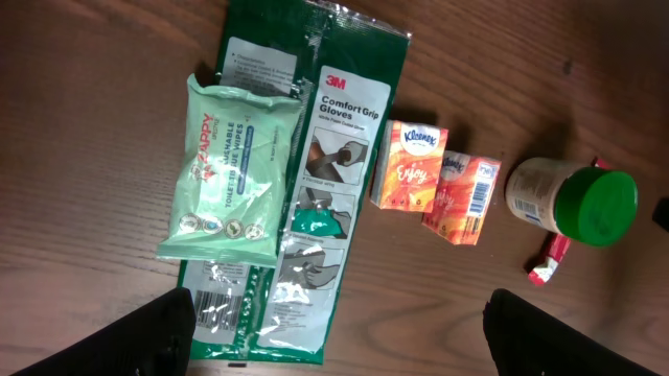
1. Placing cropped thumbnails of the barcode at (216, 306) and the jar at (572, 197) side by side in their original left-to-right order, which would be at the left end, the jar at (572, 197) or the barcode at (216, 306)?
The barcode
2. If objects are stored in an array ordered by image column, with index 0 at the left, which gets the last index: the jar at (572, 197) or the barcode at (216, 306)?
The jar
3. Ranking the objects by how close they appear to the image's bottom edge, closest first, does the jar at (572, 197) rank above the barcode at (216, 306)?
No
